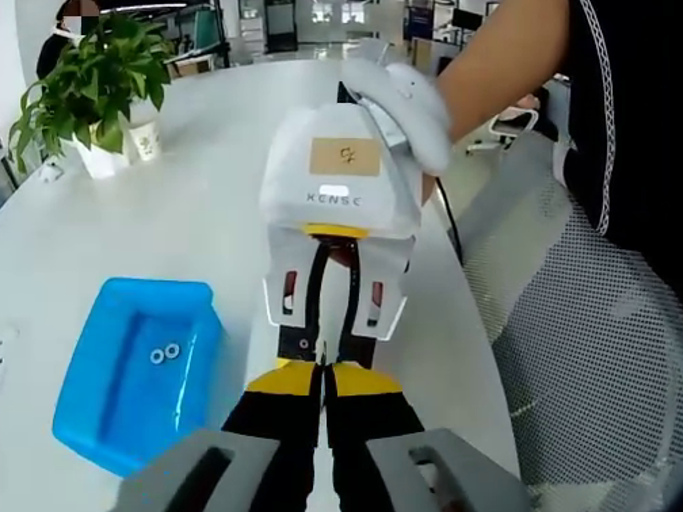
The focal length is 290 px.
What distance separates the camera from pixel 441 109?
0.322ft

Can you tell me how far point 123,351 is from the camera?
20.6cm

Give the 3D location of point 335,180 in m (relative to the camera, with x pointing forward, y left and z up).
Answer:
(0.101, 0.002, 0.027)

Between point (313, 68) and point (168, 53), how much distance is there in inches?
35.15

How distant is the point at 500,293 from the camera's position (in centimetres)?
26.6

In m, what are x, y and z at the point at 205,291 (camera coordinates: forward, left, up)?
(0.209, 0.108, -0.030)

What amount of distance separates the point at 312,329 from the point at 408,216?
0.309 feet

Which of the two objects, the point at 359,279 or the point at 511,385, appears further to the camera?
the point at 511,385

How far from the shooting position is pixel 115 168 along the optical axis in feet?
1.474

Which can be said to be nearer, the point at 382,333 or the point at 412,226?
the point at 412,226

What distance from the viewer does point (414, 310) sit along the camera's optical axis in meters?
0.262

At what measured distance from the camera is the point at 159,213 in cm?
35.6

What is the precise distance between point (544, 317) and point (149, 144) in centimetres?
68.9

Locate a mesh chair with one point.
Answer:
(601, 356)

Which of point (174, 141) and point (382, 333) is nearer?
point (382, 333)

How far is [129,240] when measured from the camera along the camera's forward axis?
12.36 inches

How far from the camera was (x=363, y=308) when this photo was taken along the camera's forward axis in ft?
0.541

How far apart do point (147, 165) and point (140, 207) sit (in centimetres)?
16.1
